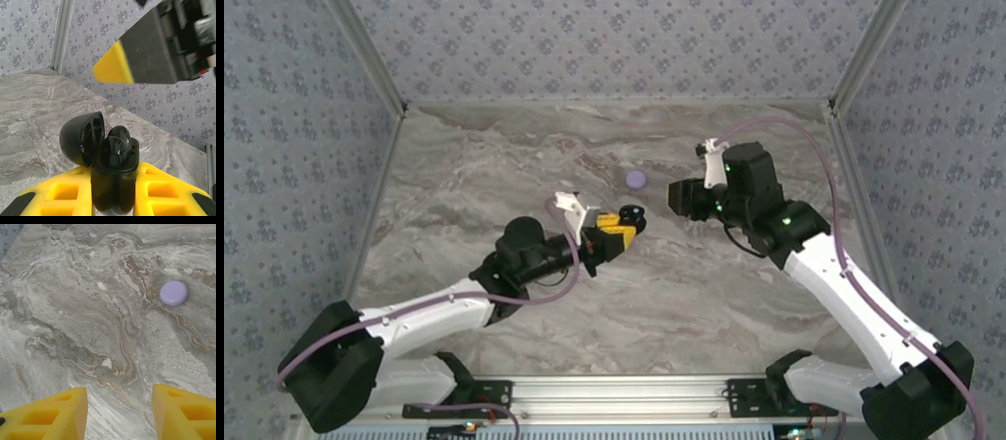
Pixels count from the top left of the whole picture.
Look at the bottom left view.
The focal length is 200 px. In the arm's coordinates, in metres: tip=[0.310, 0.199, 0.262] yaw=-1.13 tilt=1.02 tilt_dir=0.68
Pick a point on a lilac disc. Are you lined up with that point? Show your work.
Lilac disc: pixel (173, 292)
Spot straight below the gripper: (180, 419)
Offset right in the image ≈ 0.023 m (measured in the arm's xy plane; from this camera angle, the point appears left of the landing spot)
Offset up in the image ≈ 0.203 m
Image right, in the arm's axes = (cos(yaw), sin(yaw)) = (cos(-1.13), sin(-1.13)) = (0.427, -0.904)
Image up, in the arm's axes = (-sin(yaw), cos(yaw)) = (0.904, 0.427)
Move = offset right · image right + offset up · image up = 0.023 · (0.427, -0.904) + 0.203 · (0.904, 0.427) = (0.193, 0.066) m
New position = tip + move = (0.310, 0.199) + (0.193, 0.066) = (0.503, 0.265) m
Length of the move = √(0.193² + 0.066²) = 0.204 m
Lined up (within 0.02 m)? 0.204 ≥ 0.02, so no
